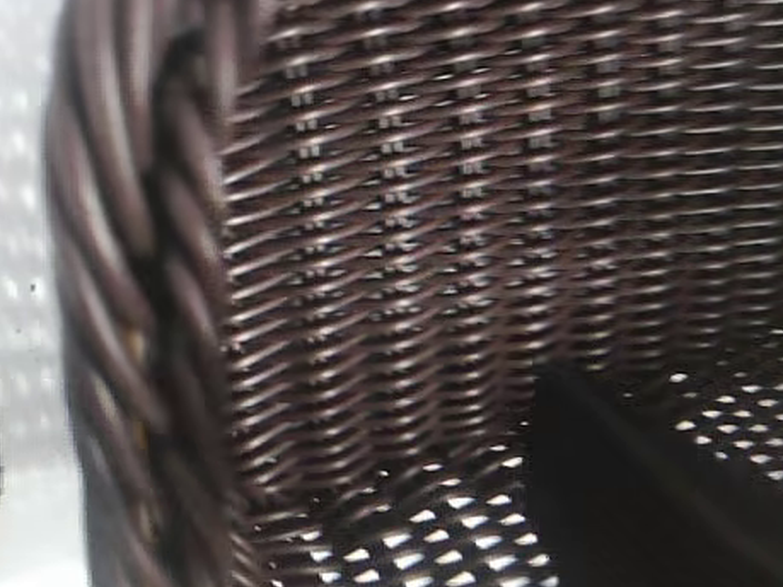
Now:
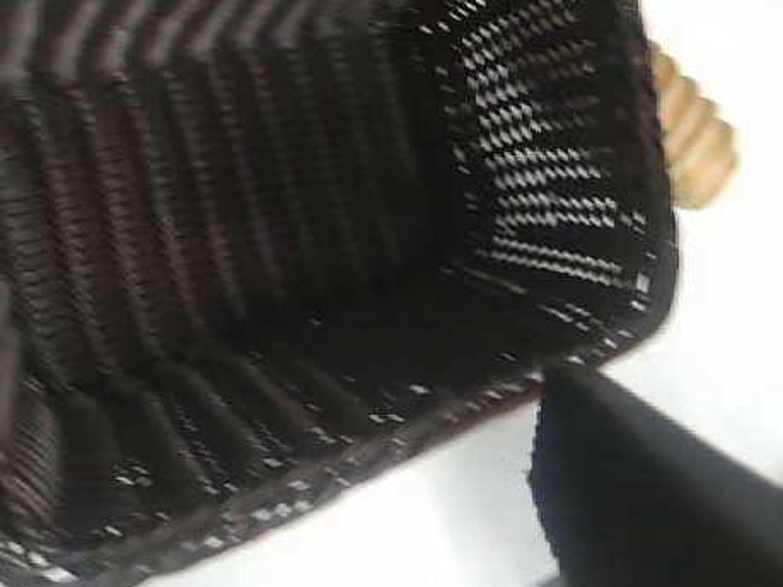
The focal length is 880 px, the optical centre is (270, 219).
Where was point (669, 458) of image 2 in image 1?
on the gripper
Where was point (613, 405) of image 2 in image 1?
on the gripper
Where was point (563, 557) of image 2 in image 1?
on the gripper
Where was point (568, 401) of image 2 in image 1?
on the gripper
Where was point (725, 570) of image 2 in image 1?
on the gripper
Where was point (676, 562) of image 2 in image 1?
on the gripper
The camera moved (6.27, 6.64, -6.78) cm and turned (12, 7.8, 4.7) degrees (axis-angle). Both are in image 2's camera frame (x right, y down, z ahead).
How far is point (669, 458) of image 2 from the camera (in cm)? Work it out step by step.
In image 1: it moves with the camera, so can't triangulate
Depth by eye ≈ 9.7 cm
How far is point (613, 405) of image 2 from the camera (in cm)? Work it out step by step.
In image 1: it moves with the camera, so can't triangulate
Depth by eye ≈ 10.9 cm
